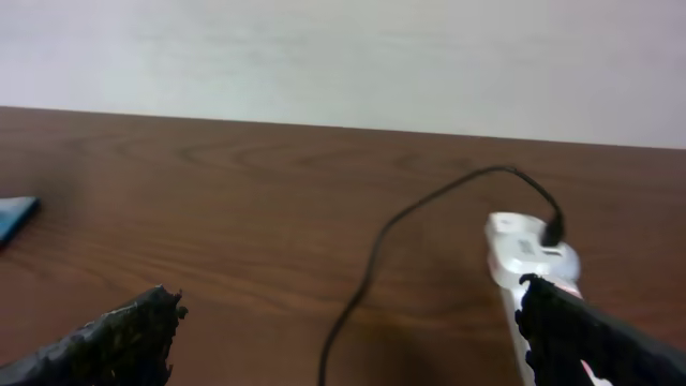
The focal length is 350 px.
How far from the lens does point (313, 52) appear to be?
52.3cm

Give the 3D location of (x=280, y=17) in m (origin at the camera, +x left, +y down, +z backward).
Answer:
(0.085, -0.250, -0.498)

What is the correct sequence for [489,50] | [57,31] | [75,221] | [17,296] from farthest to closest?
[57,31] → [489,50] → [75,221] → [17,296]

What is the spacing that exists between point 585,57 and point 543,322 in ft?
1.76

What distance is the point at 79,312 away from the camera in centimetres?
34.1

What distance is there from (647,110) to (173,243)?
0.68 metres

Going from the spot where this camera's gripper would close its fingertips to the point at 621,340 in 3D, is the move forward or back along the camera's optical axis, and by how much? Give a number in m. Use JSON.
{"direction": "back", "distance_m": 0.032}

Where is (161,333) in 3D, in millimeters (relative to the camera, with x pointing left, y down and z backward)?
(46, 37, -90)

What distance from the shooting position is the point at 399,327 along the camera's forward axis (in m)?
0.32

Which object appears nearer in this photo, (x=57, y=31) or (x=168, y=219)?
(x=168, y=219)

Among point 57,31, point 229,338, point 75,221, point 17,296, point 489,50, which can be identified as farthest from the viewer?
point 57,31

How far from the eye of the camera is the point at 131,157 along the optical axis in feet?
1.81

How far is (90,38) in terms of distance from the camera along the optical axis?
557 mm

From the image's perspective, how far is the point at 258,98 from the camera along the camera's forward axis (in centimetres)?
58.4

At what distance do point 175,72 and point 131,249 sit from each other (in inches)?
12.47

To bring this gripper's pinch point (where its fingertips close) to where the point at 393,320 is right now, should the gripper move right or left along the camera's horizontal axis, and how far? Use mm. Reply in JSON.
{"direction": "right", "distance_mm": 51}

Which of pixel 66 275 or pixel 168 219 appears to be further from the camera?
pixel 168 219

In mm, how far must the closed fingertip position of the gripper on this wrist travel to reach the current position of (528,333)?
48

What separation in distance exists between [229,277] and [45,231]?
0.26 m

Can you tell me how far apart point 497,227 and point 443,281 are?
0.08m

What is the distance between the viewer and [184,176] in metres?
0.51

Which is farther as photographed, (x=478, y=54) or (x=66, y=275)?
(x=478, y=54)

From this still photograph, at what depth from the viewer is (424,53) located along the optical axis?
502mm

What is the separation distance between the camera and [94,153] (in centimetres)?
56.3

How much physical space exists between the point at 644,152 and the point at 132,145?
2.648 feet

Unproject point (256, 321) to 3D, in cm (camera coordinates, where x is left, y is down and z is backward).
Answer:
(7.8, 12.3, -32.9)

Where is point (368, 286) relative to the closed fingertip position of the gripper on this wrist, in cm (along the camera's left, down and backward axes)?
(-2.9, 6.2, -26.0)
